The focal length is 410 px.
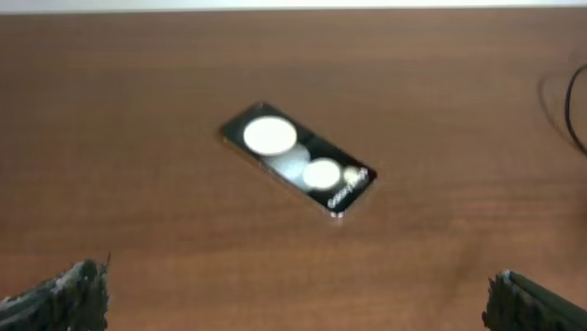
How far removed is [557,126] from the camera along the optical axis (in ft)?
1.56

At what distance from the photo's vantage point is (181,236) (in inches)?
14.26

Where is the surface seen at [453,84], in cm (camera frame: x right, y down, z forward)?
(20.8, -10.6, 52.4)

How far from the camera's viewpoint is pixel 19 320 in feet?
0.23

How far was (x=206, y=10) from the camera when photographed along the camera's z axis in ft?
2.06

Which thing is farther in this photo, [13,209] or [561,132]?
[561,132]

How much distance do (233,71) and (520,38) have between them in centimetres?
43.9

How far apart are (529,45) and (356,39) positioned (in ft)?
0.86

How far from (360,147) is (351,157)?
0.03 metres

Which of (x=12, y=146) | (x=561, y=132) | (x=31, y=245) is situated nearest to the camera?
(x=31, y=245)

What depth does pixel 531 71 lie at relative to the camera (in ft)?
1.80

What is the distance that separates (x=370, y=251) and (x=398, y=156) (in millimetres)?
122

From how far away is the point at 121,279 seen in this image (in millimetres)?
335

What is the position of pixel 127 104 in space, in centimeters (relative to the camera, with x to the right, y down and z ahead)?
(-19.1, -7.0, 47.5)

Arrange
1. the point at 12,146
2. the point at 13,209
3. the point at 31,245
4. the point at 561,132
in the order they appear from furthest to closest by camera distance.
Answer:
the point at 561,132
the point at 12,146
the point at 13,209
the point at 31,245

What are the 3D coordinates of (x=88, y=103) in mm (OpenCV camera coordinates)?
(-236, -72, 475)

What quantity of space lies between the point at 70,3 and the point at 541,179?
2.176ft

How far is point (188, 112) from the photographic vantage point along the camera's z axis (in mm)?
471

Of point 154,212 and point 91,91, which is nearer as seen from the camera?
point 154,212

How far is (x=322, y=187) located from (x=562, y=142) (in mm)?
288

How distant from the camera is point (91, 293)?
0.299ft

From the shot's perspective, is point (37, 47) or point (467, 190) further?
point (37, 47)

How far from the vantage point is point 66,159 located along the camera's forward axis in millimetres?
417
